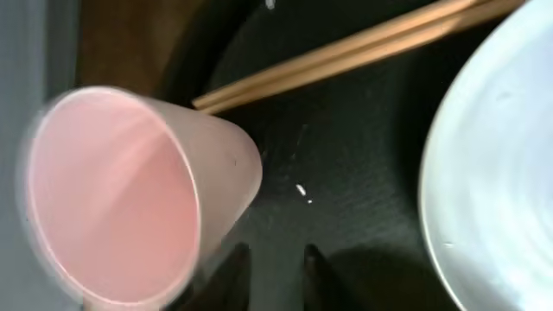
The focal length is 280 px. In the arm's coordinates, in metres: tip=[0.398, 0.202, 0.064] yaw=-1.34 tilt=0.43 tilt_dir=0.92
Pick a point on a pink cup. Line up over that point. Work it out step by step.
Pink cup: pixel (97, 186)
Spot straight below the gripper: (308, 203)
Gap right in the image: about -0.075 m
Gap up in the image: about 0.020 m
Image right, in the arm's axes = (cos(yaw), sin(yaw)) = (cos(-1.34), sin(-1.34)) = (0.229, -0.973)
Image up, in the arm's axes = (-sin(yaw), cos(yaw)) = (0.973, 0.229)
Move = gap right * image right + gap up * image up = -0.075 * (0.229, -0.973) + 0.020 * (0.973, 0.229) = (0.002, 0.078) m
Target = tip + move = (0.398, 0.202) + (0.002, 0.078) = (0.400, 0.280) m
Distance to move = sqrt(0.002^2 + 0.078^2) = 0.078 m
Already lined up (within 0.02 m)? 0.078 >= 0.02, so no
